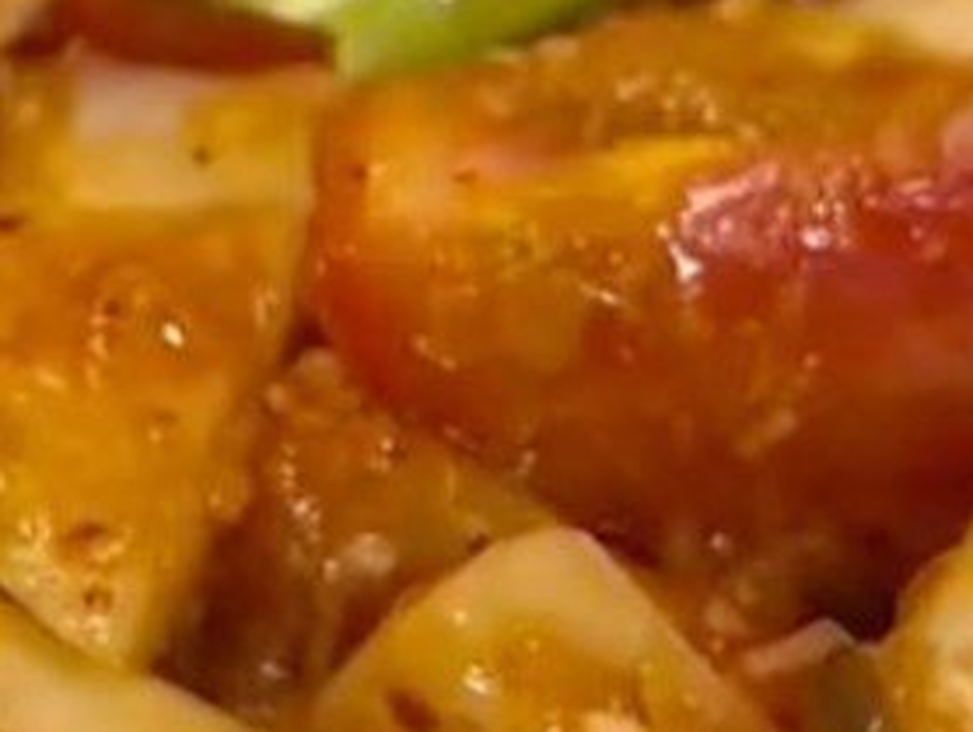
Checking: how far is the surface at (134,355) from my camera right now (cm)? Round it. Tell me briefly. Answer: I'd estimate 26 cm.
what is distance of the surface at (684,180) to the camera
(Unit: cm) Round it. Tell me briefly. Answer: Around 26 cm.
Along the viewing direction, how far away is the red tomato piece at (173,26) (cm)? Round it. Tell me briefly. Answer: Looks like 28 cm.
